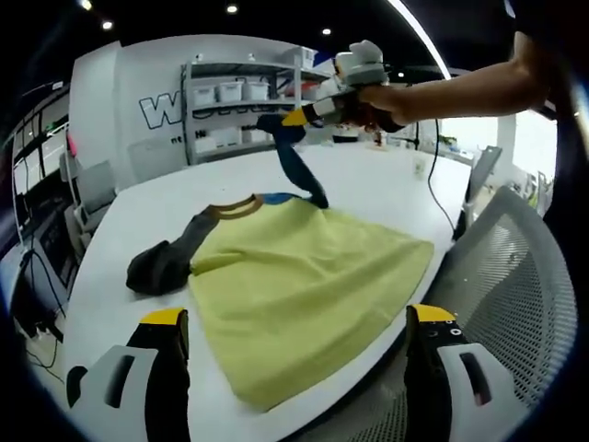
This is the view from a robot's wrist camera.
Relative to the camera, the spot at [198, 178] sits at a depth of 30 in.
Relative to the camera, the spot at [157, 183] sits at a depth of 30 in.
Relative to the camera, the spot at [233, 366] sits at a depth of 5 in.
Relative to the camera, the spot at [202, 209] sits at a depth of 18 in.
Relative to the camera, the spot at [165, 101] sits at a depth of 69 in.
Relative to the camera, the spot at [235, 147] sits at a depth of 85 in.
